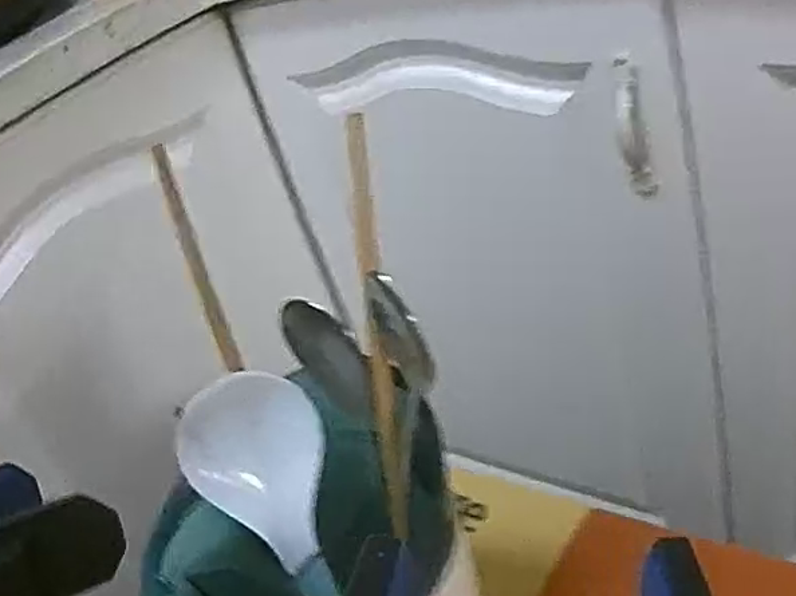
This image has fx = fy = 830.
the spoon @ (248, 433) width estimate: 6.0 cm
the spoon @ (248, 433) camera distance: 29.7 cm
